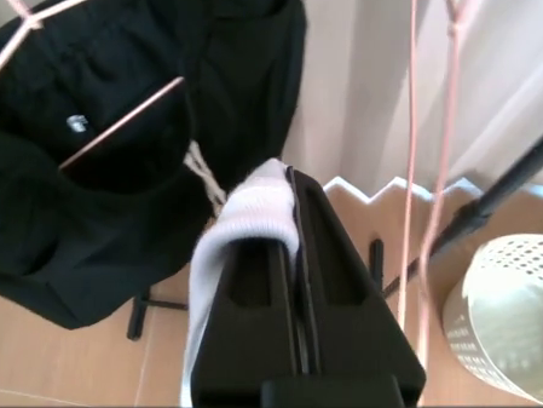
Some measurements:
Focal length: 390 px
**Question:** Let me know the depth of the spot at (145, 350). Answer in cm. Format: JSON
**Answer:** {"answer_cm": 127.5}

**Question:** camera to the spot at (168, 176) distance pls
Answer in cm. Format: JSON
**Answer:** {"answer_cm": 44.0}

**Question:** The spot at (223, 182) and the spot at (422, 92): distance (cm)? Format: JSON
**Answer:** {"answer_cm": 62.6}

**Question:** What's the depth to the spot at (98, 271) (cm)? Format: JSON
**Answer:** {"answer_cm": 44.7}

